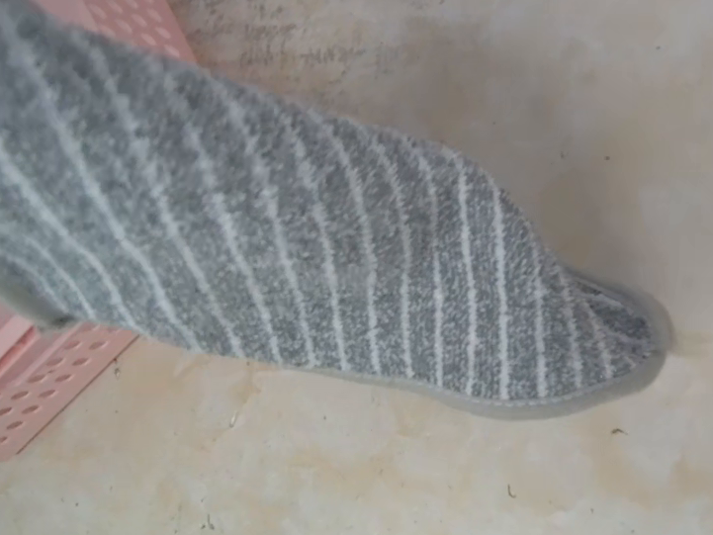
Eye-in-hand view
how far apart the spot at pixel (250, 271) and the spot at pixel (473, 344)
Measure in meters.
The distance is about 0.069 m.
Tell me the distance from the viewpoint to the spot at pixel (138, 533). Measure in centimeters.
It's roughly 38.6 cm from the lens.
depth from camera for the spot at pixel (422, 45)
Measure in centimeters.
I'd say 31.6 cm.
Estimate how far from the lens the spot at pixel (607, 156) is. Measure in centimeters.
Its depth is about 26.0 cm.
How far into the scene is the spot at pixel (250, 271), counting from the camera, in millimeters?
It's 152 mm away.
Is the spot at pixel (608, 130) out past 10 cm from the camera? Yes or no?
Yes
